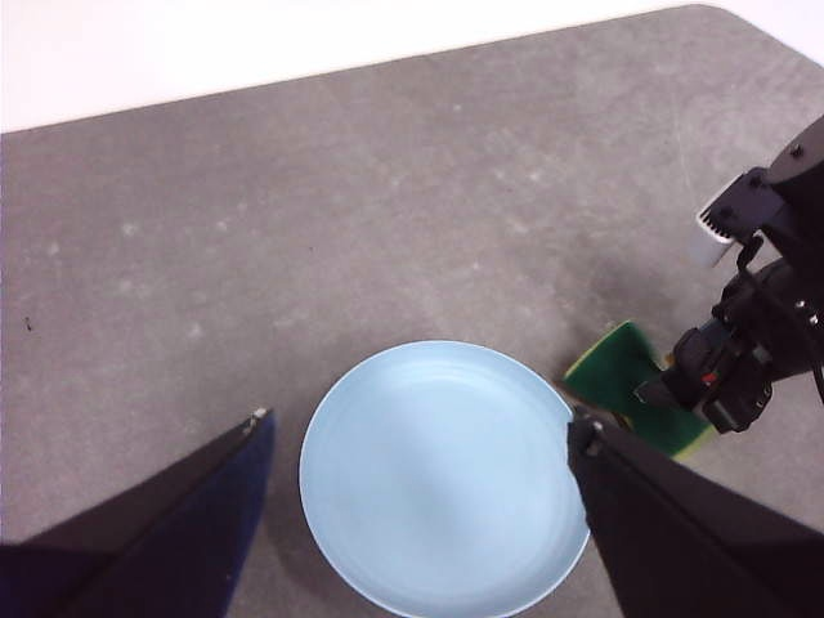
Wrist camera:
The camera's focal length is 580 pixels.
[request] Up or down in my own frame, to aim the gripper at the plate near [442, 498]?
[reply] down
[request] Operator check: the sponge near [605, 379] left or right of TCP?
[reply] right
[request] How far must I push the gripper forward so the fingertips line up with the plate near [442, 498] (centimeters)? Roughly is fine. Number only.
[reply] 22
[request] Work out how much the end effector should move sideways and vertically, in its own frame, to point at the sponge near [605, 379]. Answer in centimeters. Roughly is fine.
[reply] right: 15 and down: 14
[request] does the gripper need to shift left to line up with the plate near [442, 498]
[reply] No
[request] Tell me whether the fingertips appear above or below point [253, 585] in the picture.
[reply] Above
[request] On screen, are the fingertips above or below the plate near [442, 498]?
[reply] Above
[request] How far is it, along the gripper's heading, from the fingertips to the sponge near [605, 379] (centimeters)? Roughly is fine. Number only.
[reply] 30
